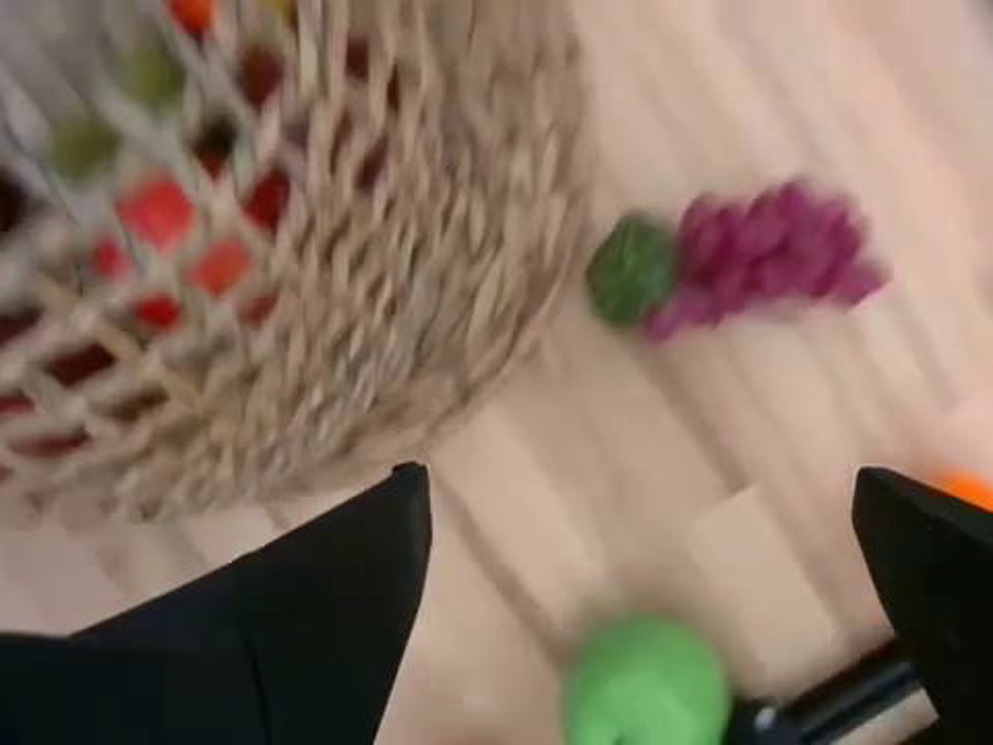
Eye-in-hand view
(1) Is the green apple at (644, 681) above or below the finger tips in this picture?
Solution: The green apple at (644, 681) appears below the finger tips in the picture.
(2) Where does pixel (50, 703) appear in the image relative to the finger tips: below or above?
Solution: Pixel (50, 703) appears below the finger tips in the image.
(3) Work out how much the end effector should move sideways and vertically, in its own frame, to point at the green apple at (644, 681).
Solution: Shift 1.4cm right and 18.1cm down.
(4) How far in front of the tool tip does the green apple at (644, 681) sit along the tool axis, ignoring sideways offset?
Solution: Around 13.8cm forward.
